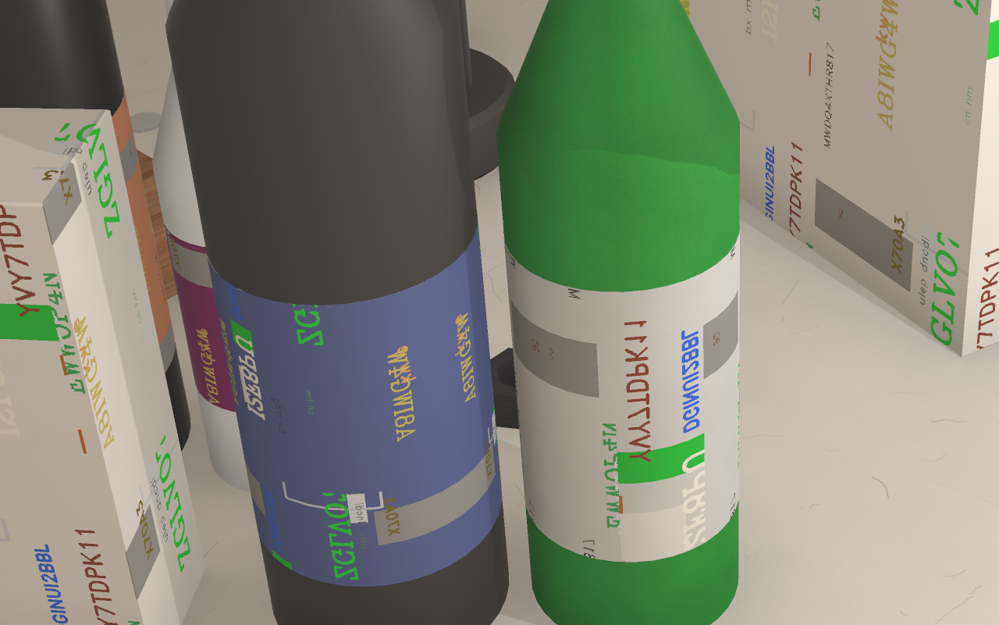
How far back from the lens is the coin at (145, 121), in m?
Answer: 1.011 metres
What's the camera depth reading for the spot at pixel (222, 534), in m?
Answer: 0.729 metres
How far off is the spot at pixel (968, 392) from the coin at (145, 121), in m?
Answer: 0.469 metres
Find the distance between the spot at pixel (133, 187) and the camera. Give it in m.
Answer: 0.710 metres
Checking: how far is the spot at pixel (293, 327) from my camera right now, in m?
Answer: 0.583 metres
